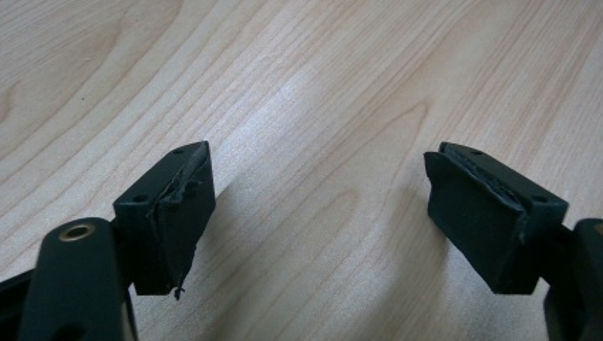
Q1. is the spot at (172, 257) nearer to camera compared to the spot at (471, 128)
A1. Yes.

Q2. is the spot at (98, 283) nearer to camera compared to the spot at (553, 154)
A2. Yes.

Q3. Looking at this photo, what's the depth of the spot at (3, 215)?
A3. About 3.9 inches.

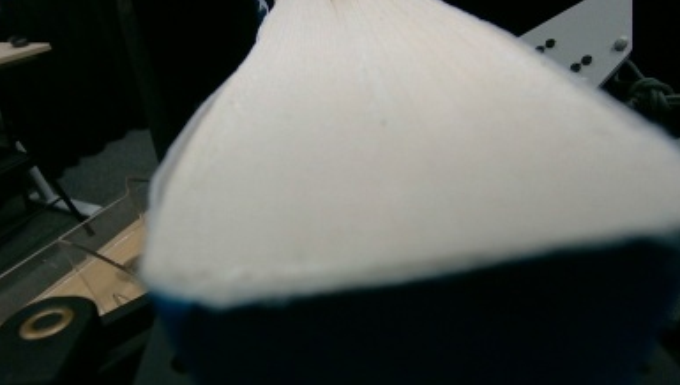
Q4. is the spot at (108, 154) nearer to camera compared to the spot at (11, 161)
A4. No.

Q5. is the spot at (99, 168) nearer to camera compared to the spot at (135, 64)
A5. No.

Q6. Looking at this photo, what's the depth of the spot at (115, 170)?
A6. About 81.0 inches.

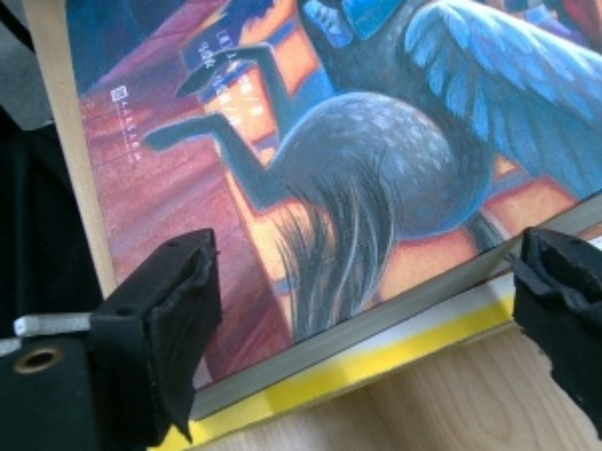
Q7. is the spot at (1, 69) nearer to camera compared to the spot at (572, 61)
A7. No.

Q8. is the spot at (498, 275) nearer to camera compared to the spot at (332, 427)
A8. Yes.

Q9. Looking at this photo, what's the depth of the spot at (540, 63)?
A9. About 4.3 inches.

